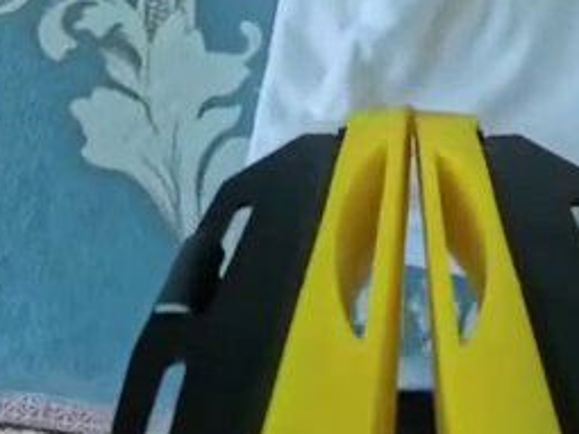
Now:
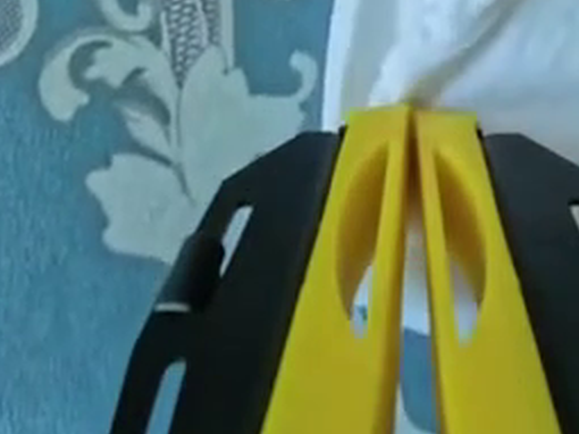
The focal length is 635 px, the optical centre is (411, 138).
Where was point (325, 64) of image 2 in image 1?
[271, 34]
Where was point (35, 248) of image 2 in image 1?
[25, 156]
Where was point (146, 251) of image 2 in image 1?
[117, 166]
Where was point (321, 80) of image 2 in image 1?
[266, 46]
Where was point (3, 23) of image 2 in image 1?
out of view
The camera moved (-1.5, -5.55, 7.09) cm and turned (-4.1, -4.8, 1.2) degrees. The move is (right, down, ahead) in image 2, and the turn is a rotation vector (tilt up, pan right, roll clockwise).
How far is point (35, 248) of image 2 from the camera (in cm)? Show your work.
Same point in image 1: (25, 156)
Lens distortion: too large to triangulate
Estimated depth ~ 24.2 cm
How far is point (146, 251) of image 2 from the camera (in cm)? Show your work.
Same point in image 1: (117, 166)
Lens distortion: too large to triangulate
Estimated depth ~ 26.3 cm
